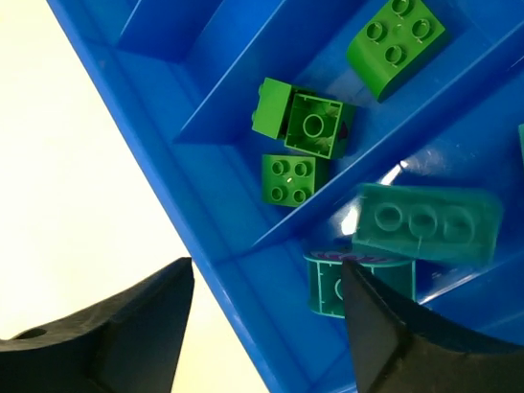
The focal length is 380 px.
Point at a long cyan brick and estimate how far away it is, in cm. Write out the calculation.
Pixel: (425, 222)
Opposite edges: (360, 213), (497, 232)
Span in the image = sqrt((497 - 360)^2 + (232 - 213)^2) = 138 px
Actual span: about 6.2 cm
Distance from the camera = focal length * actual span / span in the image = 380 * 6.2 / 138 = 17.1 cm
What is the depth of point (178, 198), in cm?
20.8
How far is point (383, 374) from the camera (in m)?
0.089
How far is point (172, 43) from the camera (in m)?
0.269
